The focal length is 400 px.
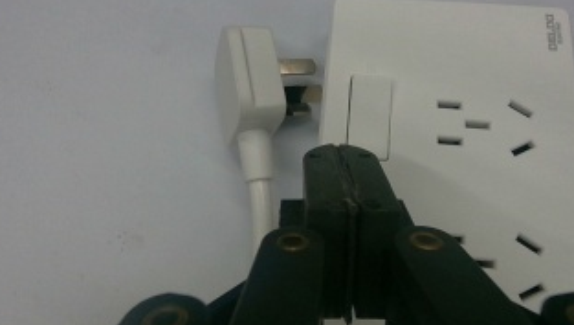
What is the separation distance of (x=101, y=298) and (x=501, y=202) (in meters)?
0.140

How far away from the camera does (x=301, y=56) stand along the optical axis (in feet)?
0.547

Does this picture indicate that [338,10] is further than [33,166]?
No

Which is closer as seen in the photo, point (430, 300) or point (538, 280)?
point (430, 300)

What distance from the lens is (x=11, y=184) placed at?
161 millimetres

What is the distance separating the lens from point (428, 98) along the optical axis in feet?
0.425

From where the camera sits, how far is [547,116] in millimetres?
125

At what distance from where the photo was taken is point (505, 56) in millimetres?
132

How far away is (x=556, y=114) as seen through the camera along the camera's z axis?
125 mm

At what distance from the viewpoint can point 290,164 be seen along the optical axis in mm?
153

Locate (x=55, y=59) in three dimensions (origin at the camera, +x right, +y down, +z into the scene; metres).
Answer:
(-0.101, -0.045, 0.176)

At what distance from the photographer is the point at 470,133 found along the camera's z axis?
4.94 inches

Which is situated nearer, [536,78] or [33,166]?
[536,78]

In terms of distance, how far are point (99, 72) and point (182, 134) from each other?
4.9 cm

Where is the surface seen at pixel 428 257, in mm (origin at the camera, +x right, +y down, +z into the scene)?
(24, 16, 66)

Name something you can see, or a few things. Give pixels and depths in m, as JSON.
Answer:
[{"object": "rocker switch", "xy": [371, 116], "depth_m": 0.130}, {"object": "white power strip", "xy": [464, 79], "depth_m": 0.130}]

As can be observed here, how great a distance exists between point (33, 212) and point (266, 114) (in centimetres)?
10.3

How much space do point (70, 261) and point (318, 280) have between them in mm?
124
